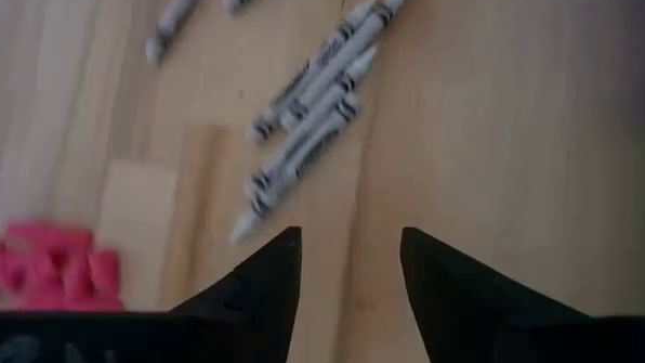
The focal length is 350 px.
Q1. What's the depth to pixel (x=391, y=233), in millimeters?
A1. 162 mm

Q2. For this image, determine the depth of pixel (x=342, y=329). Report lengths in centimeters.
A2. 16.1 cm

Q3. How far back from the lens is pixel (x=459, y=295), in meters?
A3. 0.071 m

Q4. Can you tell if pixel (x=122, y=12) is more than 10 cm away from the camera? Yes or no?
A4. yes

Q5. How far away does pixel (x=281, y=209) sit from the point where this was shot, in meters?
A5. 0.171 m

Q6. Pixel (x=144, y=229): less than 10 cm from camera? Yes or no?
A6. no

